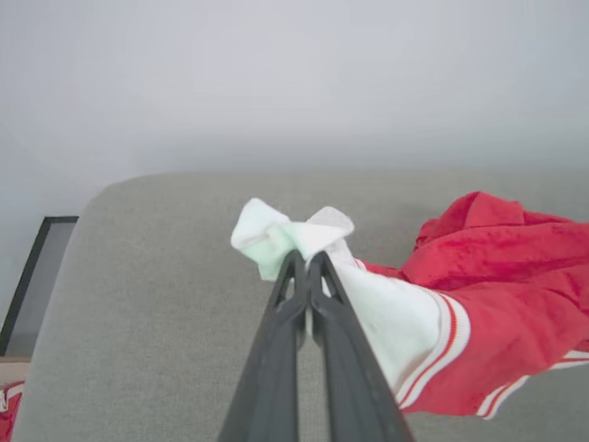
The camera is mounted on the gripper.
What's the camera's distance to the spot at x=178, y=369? 0.321 meters
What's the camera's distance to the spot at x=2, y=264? 0.656 meters
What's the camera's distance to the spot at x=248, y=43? 0.400 meters
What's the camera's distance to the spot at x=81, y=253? 0.404 meters
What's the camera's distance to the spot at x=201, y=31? 0.389 meters
